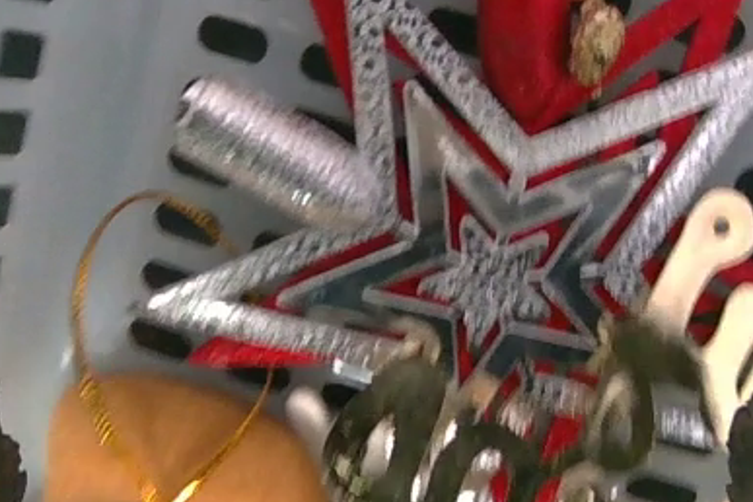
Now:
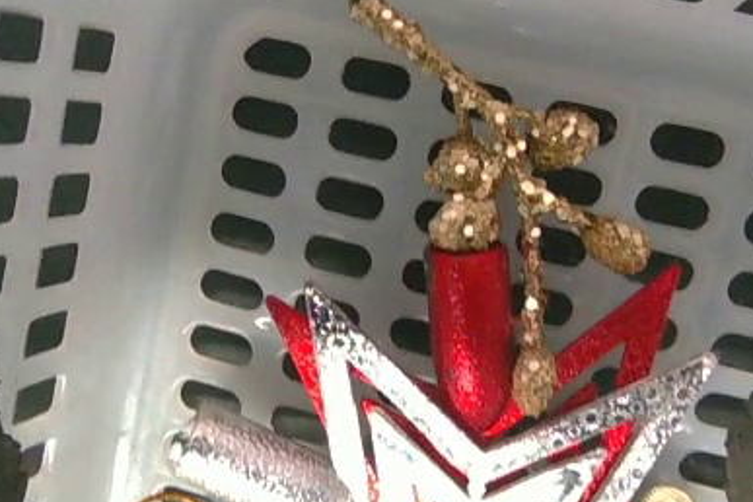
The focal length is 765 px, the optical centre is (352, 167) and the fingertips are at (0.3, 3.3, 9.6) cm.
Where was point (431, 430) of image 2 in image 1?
[472, 111]
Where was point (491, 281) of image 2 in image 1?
out of view
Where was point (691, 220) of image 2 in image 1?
out of view
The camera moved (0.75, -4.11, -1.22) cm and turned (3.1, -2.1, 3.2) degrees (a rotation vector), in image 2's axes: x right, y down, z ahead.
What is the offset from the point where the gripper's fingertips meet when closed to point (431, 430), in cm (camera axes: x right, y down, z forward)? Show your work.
Match in image 1: (472, 111)
Lens distortion: small
Without the rotation = (472, 111) rotated by (-3.1, 2.1, -3.2) degrees = (498, 145)
Disparity in y = 145 − 430 = -285 px
Pixels from centre = 145 − 167 = -22 px
Depth = (focal length × move down − pixels from centre × move ahead) / disparity = (765 × (-4.11) − (-22) × (-1.22)) / (-285) = (-3144.15 − 26.84) / (-285) = -3170.99 / (-285) = 11.1 cm
Right of the camera = (x − centre x) × depth / focal length = (431 − 352) × 11.1 / 765 = 1.1 cm
Down from the camera = (y − centre y) × depth / focal length = (430 − 167) × 11.1 / 765 = 3.8 cm
From the fingertips = (right, down, depth) − fingertips = (1.1, 3.8, 11.1) − (0.3, 3.3, 9.6) = (0.8, 0.5, 1.5) cm
Is that point where the fingertips would close? maybe
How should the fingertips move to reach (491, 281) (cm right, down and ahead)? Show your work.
Match in image 1: out of view, so can't triangulate
Depth by eye ≈ 10.7 cm
Right of the camera = (x − centre x) × depth / focal length = (491 − 352) × 10.7 / 765 = 1.9 cm
Down from the camera = (y − centre y) × depth / focal length = (281 − 167) × 10.7 / 765 = 1.6 cm
From the fingertips = (right, down, depth) − fingertips = (1.9, 1.6, 10.7) − (0.3, 3.3, 9.6) = (1.6, -1.7, 1.1) cm
Is that point where the fingertips would close? no
